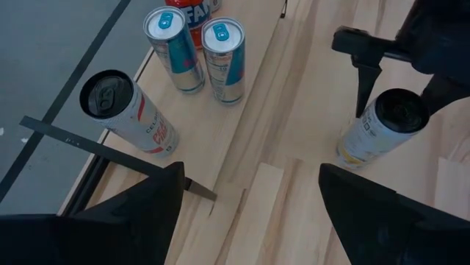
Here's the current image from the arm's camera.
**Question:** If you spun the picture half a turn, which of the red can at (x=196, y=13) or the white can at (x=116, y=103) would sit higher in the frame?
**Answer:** the white can

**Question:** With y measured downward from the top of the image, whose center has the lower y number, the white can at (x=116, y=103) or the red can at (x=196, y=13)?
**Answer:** the red can

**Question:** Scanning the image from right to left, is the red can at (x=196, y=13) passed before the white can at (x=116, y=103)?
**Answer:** yes

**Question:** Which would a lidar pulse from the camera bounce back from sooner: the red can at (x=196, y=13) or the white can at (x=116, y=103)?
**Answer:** the white can

